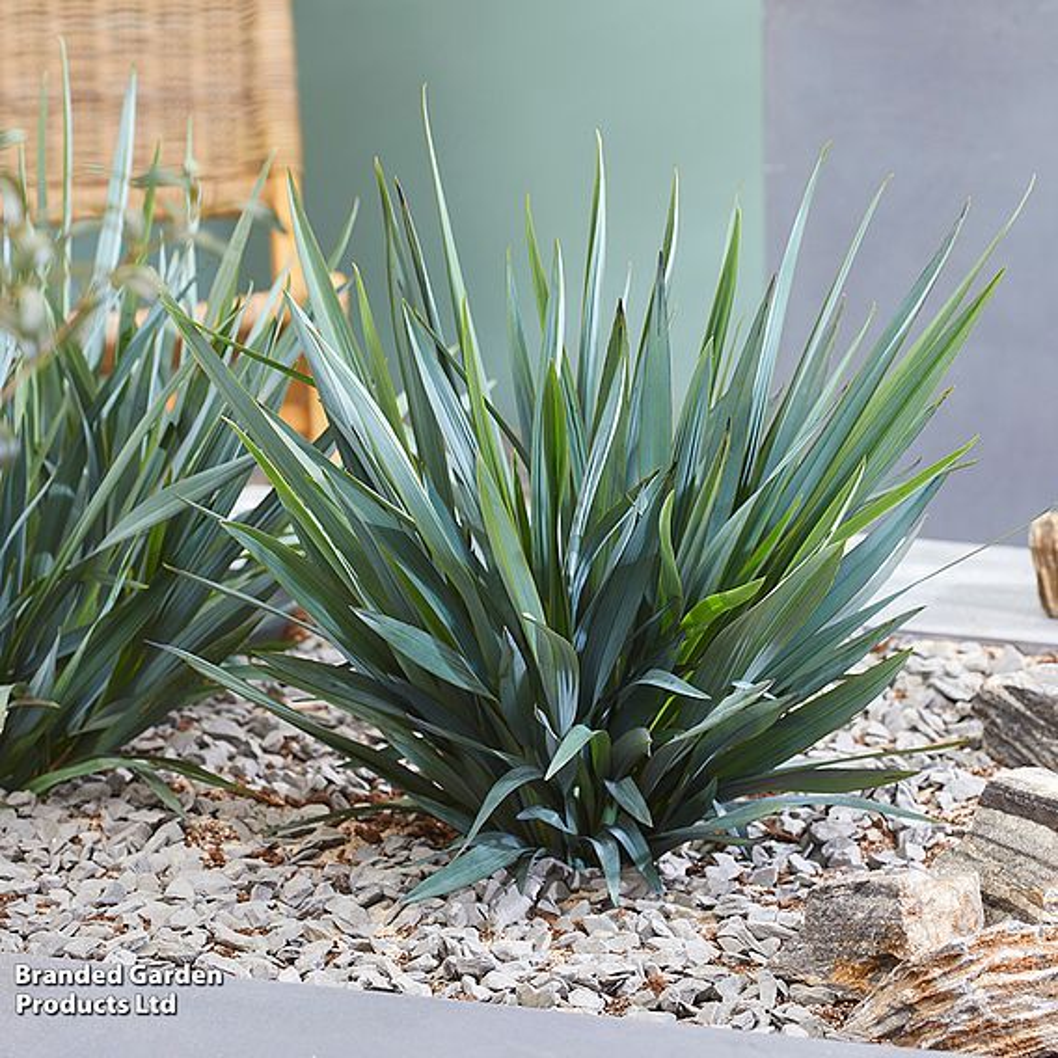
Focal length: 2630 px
The width of the clump of strappy leaves near (595,548) is 0.6 m.
